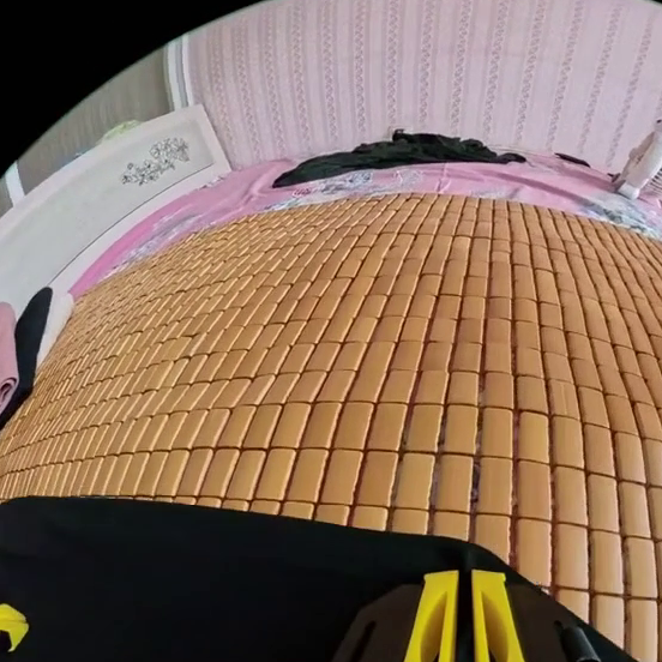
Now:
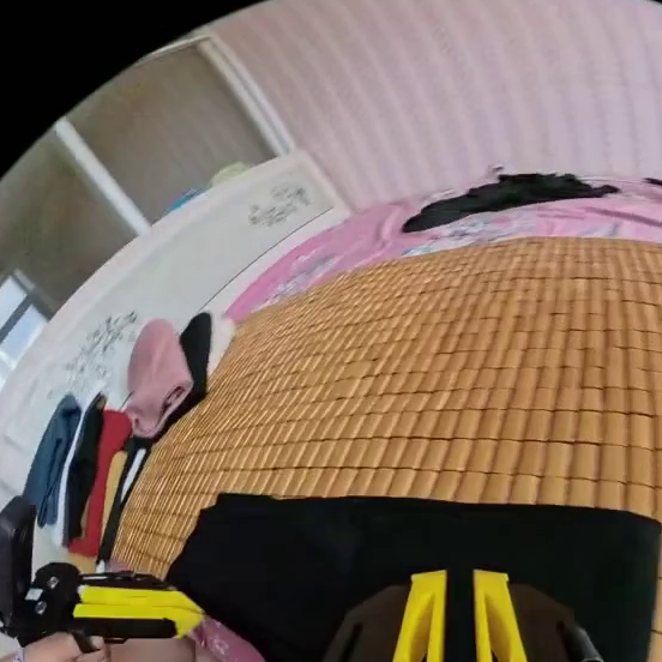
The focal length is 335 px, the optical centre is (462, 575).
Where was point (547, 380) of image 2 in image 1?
[406, 360]
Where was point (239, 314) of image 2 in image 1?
[83, 288]
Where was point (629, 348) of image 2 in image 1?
[519, 321]
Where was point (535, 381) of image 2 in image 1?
[389, 361]
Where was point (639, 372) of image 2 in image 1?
[532, 353]
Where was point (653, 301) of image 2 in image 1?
[551, 268]
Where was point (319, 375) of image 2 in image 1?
[132, 360]
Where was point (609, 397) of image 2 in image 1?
[492, 386]
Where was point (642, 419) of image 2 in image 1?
[535, 419]
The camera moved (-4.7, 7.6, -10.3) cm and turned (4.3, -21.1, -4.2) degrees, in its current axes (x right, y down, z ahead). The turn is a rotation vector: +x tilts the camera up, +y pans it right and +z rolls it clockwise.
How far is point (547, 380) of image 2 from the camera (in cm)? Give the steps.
In image 1: (406, 360)
Lens distortion: too large to triangulate
Depth by eye ≈ 41.9 cm
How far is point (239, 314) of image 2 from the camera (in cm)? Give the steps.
In image 1: (83, 288)
Lens distortion: too large to triangulate
Depth by eye ≈ 102.4 cm
